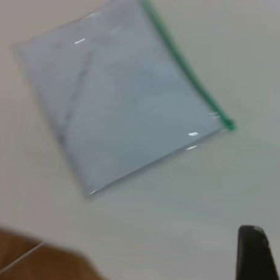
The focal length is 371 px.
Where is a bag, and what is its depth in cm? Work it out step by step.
Position in the image: (122, 98)
Edges: (49, 122), (179, 59)
Size in pixels = sqrt((179 - 49)**2 + (122 - 59)**2) = 144 px
Physical size ~ 23.5 cm
Depth = focal length * physical size / size in pixels = 371 * 23.5 / 144 = 60.5 cm
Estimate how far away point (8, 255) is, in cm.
45.1
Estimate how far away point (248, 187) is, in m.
0.515
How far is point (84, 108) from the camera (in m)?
0.566
